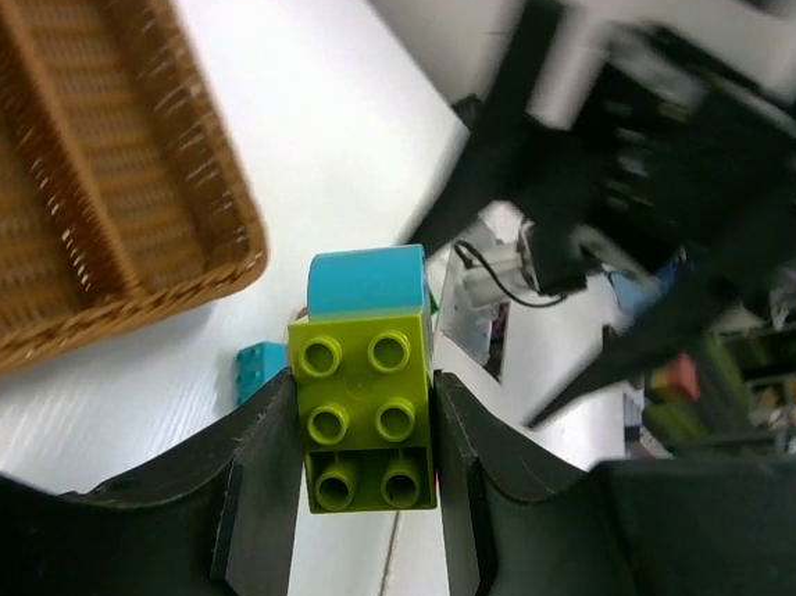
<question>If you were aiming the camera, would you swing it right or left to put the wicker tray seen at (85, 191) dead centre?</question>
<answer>left</answer>
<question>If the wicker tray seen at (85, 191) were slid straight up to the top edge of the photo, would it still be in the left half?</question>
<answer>yes</answer>
